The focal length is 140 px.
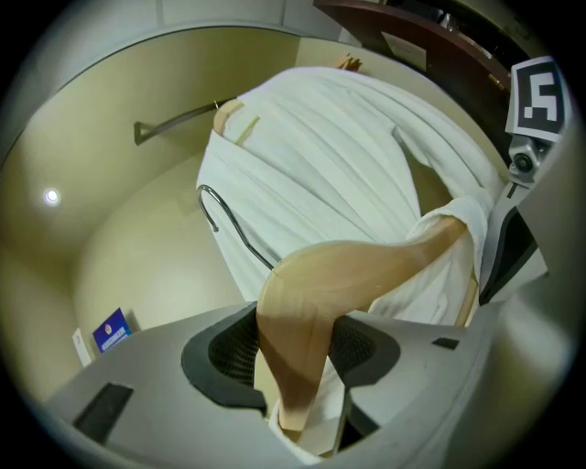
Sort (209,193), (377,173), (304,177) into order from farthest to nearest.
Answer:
(209,193), (304,177), (377,173)

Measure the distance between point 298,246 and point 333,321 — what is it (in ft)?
0.588

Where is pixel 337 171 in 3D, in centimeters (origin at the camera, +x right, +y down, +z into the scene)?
(8.3, -11.2, 23.1)

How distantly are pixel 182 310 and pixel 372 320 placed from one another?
0.494 metres

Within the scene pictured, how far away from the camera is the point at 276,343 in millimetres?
79

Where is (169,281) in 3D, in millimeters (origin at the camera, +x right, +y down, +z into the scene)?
(-392, 156, 350)

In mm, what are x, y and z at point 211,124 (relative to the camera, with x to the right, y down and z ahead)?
(-386, -528, 508)

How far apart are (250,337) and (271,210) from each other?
8.47 inches

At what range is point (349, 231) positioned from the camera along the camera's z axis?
0.726 feet

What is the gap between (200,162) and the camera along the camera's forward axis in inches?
22.24

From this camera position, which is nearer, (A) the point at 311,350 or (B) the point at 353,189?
(A) the point at 311,350

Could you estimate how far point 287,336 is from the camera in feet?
0.256

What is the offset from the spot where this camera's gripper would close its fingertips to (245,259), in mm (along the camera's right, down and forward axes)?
(-104, 2, 172)

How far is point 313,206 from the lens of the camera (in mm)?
238

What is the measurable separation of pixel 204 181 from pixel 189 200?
0.226 metres

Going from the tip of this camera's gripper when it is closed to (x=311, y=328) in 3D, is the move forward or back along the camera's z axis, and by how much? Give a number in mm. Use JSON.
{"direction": "back", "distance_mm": 30}

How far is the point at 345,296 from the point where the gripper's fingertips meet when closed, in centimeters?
4.1

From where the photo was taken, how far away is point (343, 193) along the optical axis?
23.0 cm

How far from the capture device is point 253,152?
0.991ft

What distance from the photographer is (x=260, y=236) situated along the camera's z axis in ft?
0.901

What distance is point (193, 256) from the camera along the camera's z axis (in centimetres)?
39.8

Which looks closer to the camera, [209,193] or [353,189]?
[353,189]

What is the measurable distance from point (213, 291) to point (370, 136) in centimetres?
53.3

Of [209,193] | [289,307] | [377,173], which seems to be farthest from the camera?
[209,193]

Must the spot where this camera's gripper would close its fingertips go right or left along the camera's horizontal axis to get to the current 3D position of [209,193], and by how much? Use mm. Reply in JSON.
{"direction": "left", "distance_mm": 216}

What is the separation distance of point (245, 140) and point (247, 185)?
14.8 centimetres
